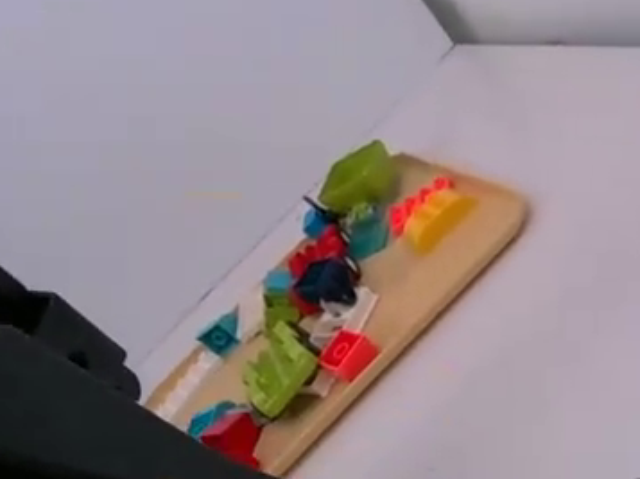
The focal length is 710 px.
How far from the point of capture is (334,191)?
2.189 ft

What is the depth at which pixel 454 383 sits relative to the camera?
43.4cm

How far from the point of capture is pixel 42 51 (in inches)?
28.28

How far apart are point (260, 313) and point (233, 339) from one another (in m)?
0.040

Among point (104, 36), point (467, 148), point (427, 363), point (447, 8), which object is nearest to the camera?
point (427, 363)

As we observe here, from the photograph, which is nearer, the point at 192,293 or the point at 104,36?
the point at 104,36

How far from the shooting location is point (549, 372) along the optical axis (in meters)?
0.385

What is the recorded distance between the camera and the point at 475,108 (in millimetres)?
702

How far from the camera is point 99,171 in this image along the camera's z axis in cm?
75.9

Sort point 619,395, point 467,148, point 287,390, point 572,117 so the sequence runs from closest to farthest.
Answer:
point 619,395 → point 287,390 → point 572,117 → point 467,148

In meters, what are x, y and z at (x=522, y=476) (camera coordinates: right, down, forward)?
(0.103, 0.121, 0.347)

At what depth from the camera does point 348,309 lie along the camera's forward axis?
553 millimetres

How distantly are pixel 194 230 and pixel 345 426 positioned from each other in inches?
15.30

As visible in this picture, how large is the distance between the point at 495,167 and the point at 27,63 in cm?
46.3

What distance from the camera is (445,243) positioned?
0.551m

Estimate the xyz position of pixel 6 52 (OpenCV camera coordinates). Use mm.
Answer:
(-299, -178, 708)

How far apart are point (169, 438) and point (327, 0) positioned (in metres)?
0.763

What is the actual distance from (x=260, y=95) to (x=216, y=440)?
41.2 cm

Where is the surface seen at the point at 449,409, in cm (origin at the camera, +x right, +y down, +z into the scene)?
(7.9, 10.4, 42.0)

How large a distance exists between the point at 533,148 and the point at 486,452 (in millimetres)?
287

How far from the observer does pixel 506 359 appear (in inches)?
16.36

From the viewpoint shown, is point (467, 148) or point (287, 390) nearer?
point (287, 390)
